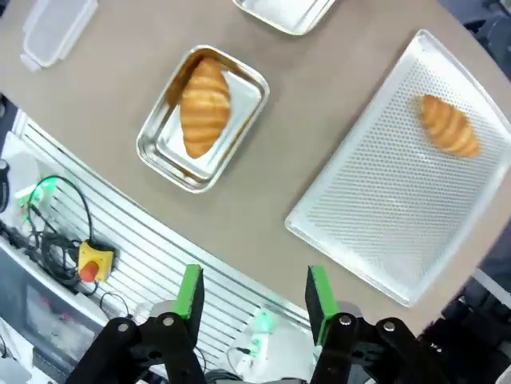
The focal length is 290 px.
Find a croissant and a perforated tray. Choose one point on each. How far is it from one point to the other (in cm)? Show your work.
Croissant: pixel (205, 106), depth ≈ 37.6 cm
Perforated tray: pixel (375, 209), depth ≈ 44.5 cm
Difference across the image ≈ 29.9 cm
Depth difference = 44.5 − 37.6 = 6.9 cm
Total distance = √(difference across the image² + depth difference²) = √(29.9² + 6.9²) = 30.7 cm
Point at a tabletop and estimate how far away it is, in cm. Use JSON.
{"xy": [319, 135], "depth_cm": 42.4}
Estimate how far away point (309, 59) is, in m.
0.40
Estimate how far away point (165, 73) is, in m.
0.41
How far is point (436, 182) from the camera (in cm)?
43.0
